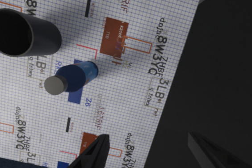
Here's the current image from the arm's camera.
fingertip-to-bottle distance (inches) = 7
sideways alignment to the mug (inches; count right as positive) = -11
the mug above/below tool axis (wrist cam) (inches; count up as positive) = +5
the mug offset from fingertips along pointing direction (inches) = 9
